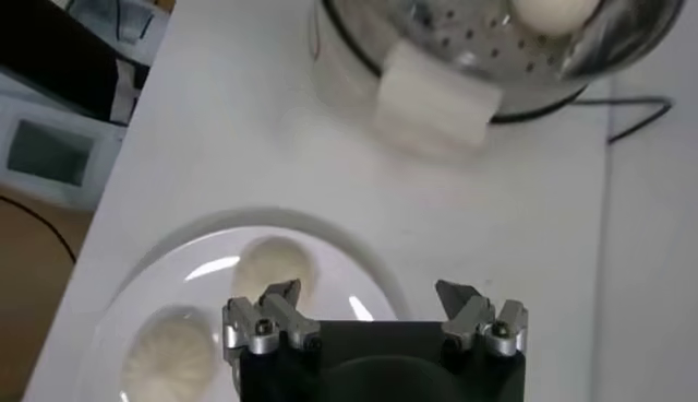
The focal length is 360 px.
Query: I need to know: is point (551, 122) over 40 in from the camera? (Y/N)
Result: N.
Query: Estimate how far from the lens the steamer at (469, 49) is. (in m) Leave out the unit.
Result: 0.312
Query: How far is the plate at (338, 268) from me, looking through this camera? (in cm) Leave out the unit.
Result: 38.9
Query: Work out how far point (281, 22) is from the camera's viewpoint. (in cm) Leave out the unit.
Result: 44.5
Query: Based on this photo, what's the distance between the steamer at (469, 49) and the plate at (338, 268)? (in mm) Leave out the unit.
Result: 249
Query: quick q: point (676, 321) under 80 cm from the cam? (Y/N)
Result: Y.
